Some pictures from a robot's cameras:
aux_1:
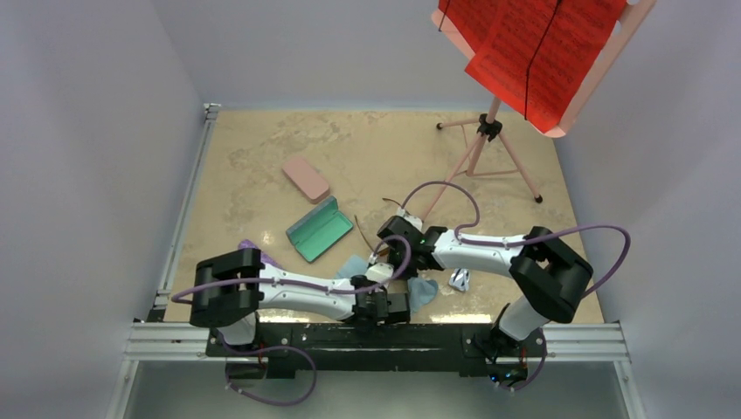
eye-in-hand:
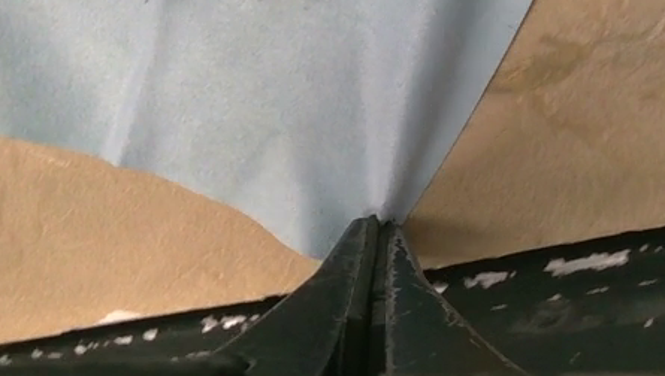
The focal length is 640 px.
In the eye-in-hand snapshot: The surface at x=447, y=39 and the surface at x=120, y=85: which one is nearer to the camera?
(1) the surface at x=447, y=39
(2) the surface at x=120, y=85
1
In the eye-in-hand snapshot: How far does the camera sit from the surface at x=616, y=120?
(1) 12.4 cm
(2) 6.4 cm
1
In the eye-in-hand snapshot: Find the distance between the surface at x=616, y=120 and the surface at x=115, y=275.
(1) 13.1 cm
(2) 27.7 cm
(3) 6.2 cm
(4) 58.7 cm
1
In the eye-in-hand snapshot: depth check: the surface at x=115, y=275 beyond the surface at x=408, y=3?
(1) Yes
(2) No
1
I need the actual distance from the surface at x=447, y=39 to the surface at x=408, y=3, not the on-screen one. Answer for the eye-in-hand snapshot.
1.0 cm
